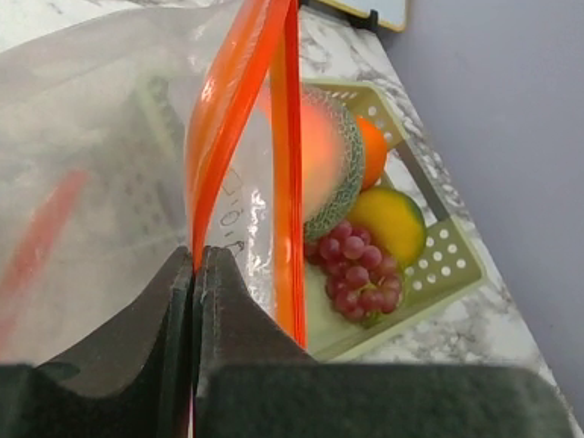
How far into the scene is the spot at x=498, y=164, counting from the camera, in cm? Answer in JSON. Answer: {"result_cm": 79.8}
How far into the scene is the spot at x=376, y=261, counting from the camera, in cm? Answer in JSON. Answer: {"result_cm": 49.3}
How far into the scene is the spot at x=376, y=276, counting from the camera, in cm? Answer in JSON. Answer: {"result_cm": 49.6}
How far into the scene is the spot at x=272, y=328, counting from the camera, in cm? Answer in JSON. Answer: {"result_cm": 9.4}
